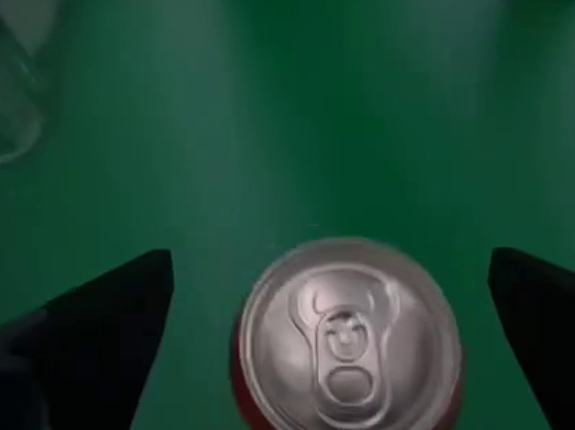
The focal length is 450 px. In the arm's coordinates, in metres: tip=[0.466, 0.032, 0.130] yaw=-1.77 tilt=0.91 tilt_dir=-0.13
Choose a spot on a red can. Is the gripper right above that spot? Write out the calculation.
Red can: pixel (346, 336)
Spot straight below the gripper: (322, 275)
Offset right in the image ≈ 0.004 m
Offset up in the image ≈ -0.015 m
Image right, in the arm's axes = (cos(yaw), sin(yaw)) = (cos(-1.77), sin(-1.77)) = (-0.198, -0.980)
Image up, in the arm's axes = (-sin(yaw), cos(yaw)) = (0.980, -0.198)
Move = offset right × image right + offset up × image up = 0.004 × (-0.198, -0.980) + (-0.015) × (0.980, -0.198) = (-0.015, -0.001) m
New position = tip + move = (0.466, 0.032) + (-0.015, -0.001) = (0.451, 0.031) m
Length of the move = √((-0.015)² + (-0.001)²) = 0.015 m
Lined up (within 0.02 m)? 0.015 < 0.02, so yes
